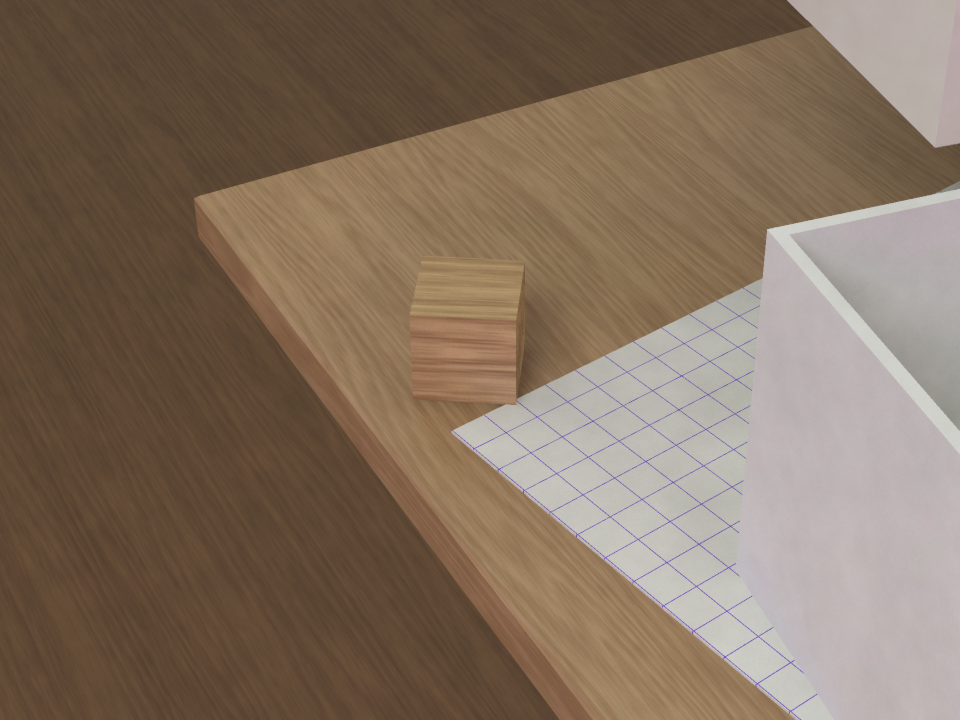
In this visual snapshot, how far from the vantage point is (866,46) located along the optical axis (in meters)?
0.787

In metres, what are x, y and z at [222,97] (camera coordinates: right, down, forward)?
(-0.336, -0.342, 2.480)

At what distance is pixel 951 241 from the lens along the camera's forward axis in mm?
720

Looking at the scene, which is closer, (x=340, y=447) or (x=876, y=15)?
(x=876, y=15)

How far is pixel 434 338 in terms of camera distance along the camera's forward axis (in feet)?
2.845

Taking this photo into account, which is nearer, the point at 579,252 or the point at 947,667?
the point at 947,667

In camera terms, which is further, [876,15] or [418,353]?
[418,353]

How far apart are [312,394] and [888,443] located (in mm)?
1377

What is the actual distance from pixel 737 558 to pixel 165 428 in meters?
1.222

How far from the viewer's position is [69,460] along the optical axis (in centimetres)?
189.8

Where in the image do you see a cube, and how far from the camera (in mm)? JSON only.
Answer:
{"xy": [468, 330], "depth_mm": 863}

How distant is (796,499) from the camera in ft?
2.361

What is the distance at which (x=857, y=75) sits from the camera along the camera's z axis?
3.724 ft

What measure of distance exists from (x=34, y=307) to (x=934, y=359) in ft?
4.968

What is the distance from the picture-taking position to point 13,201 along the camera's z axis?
7.494ft

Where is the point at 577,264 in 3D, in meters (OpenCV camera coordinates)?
(0.050, -0.049, 0.980)

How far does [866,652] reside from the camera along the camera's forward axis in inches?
27.09

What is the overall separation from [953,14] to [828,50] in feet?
1.481
